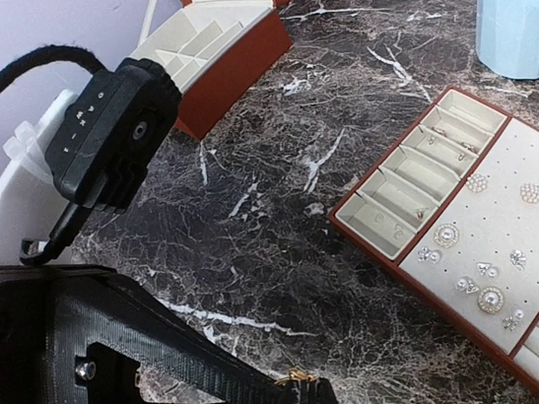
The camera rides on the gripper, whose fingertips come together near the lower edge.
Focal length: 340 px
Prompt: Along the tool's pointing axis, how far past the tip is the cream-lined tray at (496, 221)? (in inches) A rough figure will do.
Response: 4 in

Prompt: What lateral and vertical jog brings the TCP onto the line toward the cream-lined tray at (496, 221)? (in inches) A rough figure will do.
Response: right 5 in / up 0 in

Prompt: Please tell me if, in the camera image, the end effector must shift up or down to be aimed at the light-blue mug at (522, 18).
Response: up

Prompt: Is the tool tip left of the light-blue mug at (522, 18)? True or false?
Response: true

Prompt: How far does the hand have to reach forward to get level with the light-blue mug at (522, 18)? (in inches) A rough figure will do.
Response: 8 in

